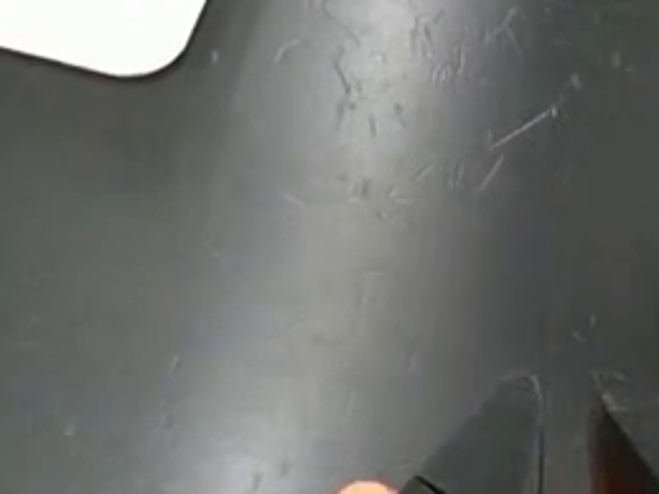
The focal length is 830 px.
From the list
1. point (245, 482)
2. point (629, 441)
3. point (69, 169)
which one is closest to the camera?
point (629, 441)

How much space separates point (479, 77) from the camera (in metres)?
0.378

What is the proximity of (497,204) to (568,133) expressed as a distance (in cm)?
5.2

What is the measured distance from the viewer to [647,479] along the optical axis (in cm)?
7.1

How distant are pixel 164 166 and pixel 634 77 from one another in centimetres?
21.6

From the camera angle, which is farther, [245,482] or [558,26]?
[558,26]

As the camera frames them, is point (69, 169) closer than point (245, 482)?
No

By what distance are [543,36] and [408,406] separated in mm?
193

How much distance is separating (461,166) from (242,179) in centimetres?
9.1

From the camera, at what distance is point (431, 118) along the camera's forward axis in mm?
368

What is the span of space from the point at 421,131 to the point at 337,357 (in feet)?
0.359

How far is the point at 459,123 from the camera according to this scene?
366 mm

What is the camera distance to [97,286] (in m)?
0.334

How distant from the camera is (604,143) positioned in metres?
0.361

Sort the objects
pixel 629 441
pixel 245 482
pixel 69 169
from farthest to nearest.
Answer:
pixel 69 169, pixel 245 482, pixel 629 441

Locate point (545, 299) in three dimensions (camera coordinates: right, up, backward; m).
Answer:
(0.088, -0.021, -0.329)

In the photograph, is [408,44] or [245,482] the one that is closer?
[245,482]

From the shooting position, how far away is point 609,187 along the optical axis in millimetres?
352

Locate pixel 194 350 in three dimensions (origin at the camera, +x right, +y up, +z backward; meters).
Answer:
(-0.048, -0.038, -0.322)

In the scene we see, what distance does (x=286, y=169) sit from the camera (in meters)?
0.356

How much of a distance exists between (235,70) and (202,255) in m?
0.090

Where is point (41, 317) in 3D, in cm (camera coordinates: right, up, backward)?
(-10.2, -2.6, -32.9)

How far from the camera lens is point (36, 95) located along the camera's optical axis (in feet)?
1.221
